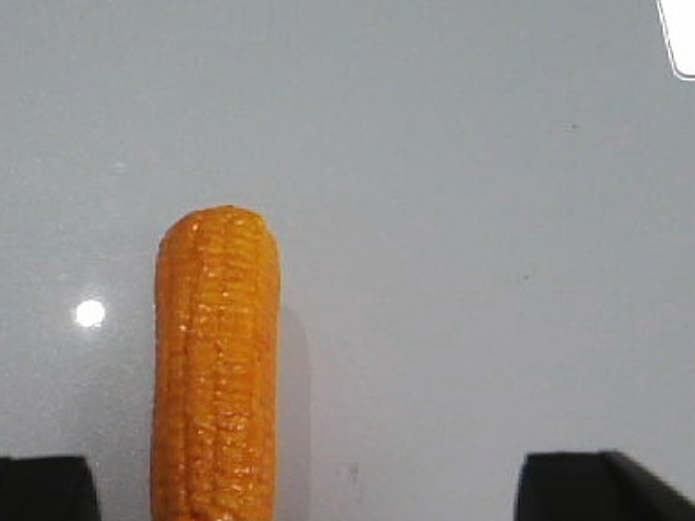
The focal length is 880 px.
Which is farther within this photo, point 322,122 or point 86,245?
point 322,122

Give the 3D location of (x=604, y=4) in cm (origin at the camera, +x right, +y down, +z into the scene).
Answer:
(12.5, -12.5, 44.7)

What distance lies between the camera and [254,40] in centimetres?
42.2

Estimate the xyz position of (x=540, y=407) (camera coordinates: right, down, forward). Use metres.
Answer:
(0.069, 0.053, 0.321)

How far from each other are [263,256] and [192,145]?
10.1cm

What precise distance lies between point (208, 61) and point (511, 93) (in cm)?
14.1

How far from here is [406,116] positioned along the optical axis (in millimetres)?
399

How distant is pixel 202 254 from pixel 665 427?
17.4 cm

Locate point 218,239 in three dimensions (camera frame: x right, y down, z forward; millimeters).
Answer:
(-44, -7, 300)

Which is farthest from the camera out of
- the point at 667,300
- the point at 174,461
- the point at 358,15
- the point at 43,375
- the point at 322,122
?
the point at 358,15

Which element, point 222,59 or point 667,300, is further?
point 222,59

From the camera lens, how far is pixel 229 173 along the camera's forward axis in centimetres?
37.5

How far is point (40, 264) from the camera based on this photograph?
1.127 ft

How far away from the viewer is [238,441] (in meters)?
0.264

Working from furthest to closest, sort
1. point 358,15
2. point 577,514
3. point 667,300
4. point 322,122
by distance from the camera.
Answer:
point 358,15
point 322,122
point 667,300
point 577,514

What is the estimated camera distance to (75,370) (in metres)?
0.318

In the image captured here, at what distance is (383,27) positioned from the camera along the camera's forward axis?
431 mm

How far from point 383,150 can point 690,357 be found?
14.8cm

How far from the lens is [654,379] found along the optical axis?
13.00 inches

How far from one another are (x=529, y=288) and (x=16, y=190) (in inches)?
8.45

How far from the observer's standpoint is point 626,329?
0.342m

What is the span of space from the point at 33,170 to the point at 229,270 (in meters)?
0.129

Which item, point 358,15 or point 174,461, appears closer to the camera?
point 174,461
